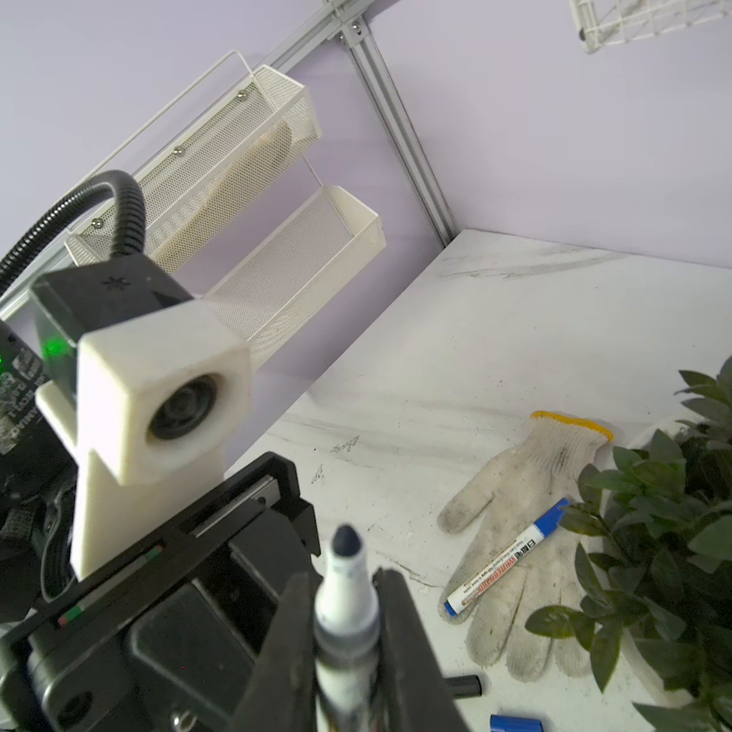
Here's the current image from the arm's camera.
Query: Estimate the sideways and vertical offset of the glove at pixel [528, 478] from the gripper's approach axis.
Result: 18.3 cm right / 19.0 cm down
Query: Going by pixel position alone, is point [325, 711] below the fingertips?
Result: yes
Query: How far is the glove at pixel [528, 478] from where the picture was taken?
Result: 40.0 cm
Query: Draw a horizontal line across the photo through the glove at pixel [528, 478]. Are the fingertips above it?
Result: no
